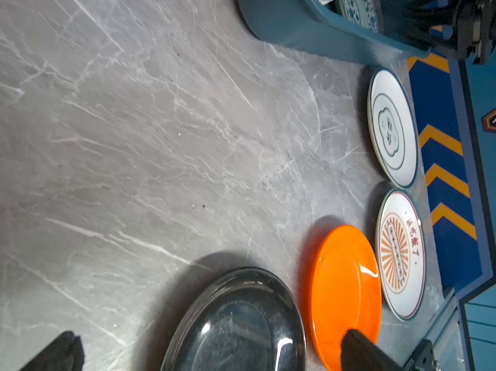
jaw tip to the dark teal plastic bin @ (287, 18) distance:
0.241 m
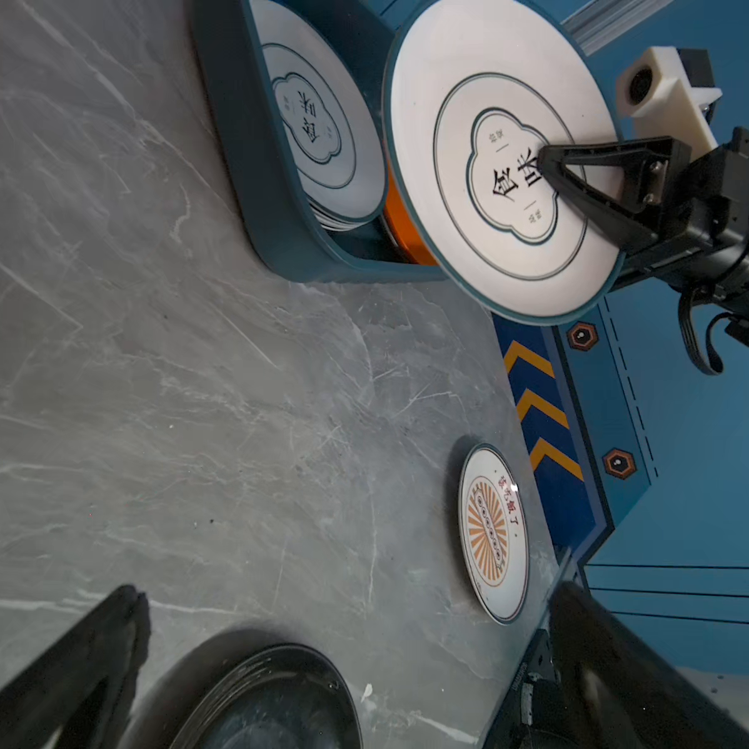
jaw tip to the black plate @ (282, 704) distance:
0.196 m
